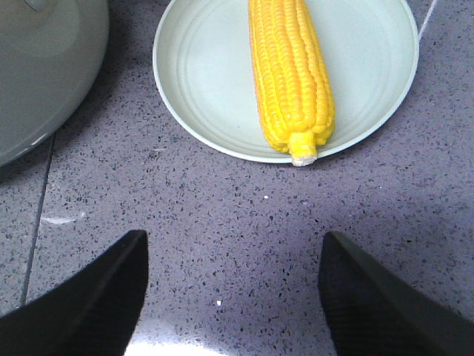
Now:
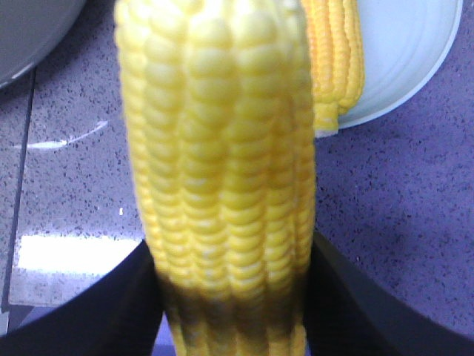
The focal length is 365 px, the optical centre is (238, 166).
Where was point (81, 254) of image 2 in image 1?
hidden
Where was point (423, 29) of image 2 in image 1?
[388, 67]
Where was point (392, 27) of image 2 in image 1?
[361, 70]
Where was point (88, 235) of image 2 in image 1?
hidden
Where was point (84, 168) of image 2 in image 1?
[92, 220]
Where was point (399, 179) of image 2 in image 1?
[391, 204]
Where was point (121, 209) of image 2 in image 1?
hidden
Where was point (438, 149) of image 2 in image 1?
[426, 171]
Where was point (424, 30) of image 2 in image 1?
[389, 68]
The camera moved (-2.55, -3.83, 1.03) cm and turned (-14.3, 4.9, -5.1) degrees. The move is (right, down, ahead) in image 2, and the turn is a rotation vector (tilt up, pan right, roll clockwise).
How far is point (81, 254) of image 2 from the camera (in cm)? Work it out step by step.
Match in image 1: hidden, so can't triangulate
Estimated depth ≈ 23.9 cm
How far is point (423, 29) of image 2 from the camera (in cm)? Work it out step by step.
Match in image 1: (388, 67)
Lens distortion: small
Without the rotation = (388, 67) rotated by (14.3, -4.9, 5.1) degrees = (378, -21)
Disparity in y = -21 - 29 = -50 px
Pixels from centre = -21 - 166 = -187 px
Depth = (focal length · move down - pixels from centre · move ahead) / disparity = (365 · (-3.83) - (-187) · 1.03) / (-50) = (-1397.95 - (-192.61)) / (-50) = -1205.34 / (-50) = 24.1 cm
